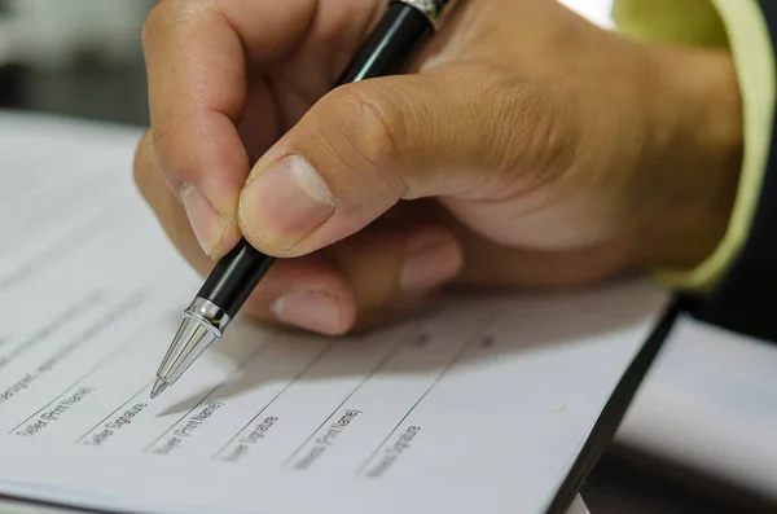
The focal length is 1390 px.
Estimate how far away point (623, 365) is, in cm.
31.4
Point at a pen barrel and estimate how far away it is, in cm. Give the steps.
Location: (235, 277)
Edge pixels: (214, 303), (258, 250)
Span in pixels = √((258 − 214)² + (303 − 250)²) = 69 px
Physical span ≈ 1.5 cm
Depth = focal length × physical span ÷ span in pixels = 1390 × 1.5 ÷ 69 = 30.2 cm
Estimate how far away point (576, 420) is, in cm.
28.8
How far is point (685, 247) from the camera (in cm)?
38.6
